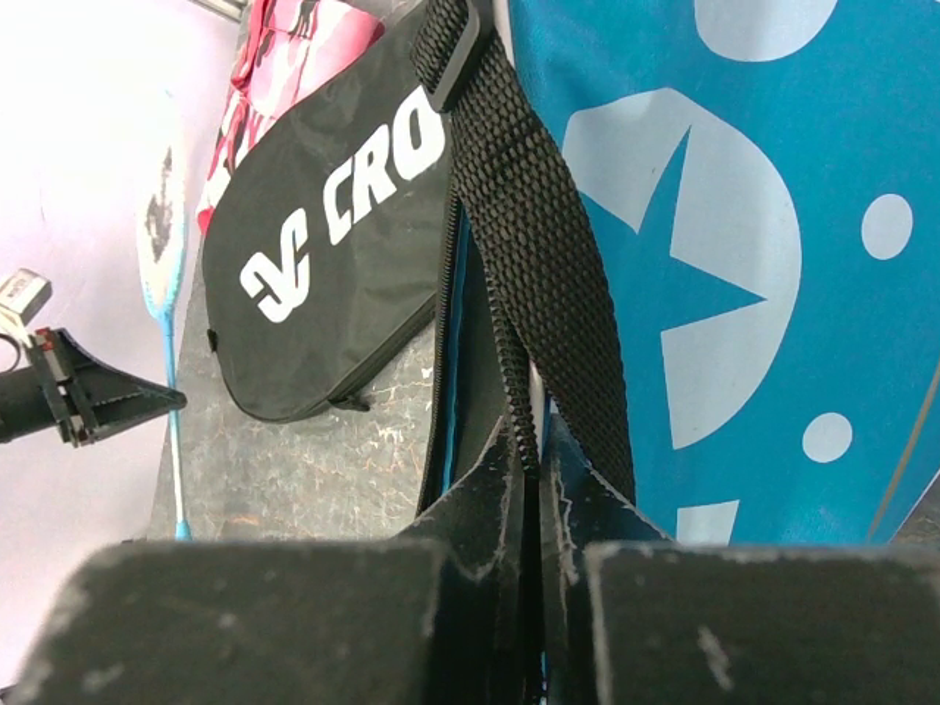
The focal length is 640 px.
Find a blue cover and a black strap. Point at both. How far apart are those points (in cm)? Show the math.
Blue cover: pixel (862, 165), depth ≈ 20.2 cm
Black strap: pixel (533, 238), depth ≈ 11.1 cm
Offset across the image ≈ 11.2 cm
Depth offset = 20.2 - 11.1 = 9.1 cm
Straight-line distance = sqrt(offset across the image^2 + depth offset^2) = sqrt(11.2^2 + 9.1^2) = 14.4 cm
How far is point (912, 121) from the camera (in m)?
0.200
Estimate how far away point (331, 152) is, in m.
0.456
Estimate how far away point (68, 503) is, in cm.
79.1
